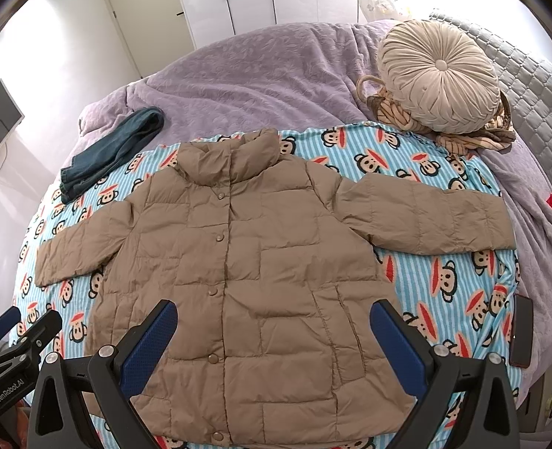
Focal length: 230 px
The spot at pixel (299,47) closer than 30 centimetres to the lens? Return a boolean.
false
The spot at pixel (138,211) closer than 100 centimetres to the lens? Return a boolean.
true
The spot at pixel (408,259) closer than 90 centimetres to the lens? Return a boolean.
true
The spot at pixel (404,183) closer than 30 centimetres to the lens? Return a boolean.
false
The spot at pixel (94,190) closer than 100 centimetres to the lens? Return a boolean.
true
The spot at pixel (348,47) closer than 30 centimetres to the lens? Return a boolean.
false
